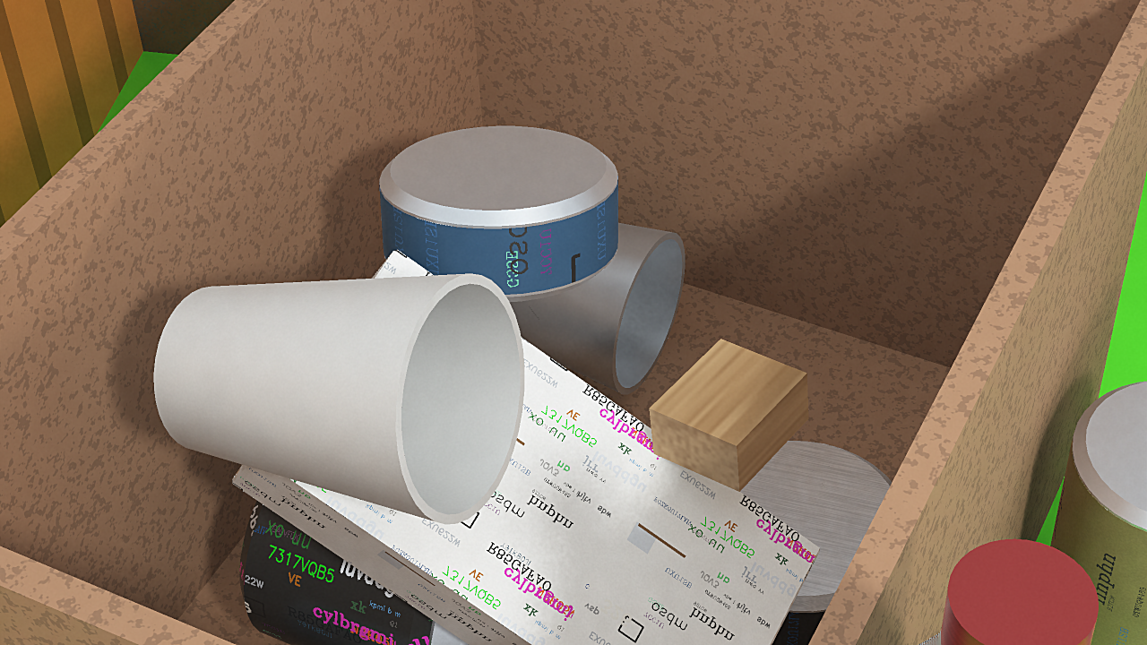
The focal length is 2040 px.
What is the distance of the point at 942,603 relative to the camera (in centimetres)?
63.3

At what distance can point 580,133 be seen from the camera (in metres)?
0.895

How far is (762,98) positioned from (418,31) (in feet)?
0.470

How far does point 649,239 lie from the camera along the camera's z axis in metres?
0.844

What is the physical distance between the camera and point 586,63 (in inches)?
34.09

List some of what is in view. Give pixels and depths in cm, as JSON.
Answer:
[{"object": "block", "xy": [729, 414], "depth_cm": 68.8}]

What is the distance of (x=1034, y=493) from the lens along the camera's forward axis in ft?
2.511

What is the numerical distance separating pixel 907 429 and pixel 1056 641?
0.458 m

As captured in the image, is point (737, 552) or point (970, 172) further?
point (970, 172)

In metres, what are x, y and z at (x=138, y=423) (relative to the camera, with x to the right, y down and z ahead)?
(-0.156, 0.036, 0.730)

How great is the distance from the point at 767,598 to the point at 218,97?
259mm

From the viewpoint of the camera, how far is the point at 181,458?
0.766 metres

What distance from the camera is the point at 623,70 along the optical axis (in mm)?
859

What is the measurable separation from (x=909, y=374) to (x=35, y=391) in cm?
38.7

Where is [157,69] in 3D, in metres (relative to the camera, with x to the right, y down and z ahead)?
(-0.216, -0.131, 1.060)

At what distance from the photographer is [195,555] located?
79.9cm

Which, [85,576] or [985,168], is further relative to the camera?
[985,168]

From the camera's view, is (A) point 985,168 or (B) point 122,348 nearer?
(B) point 122,348
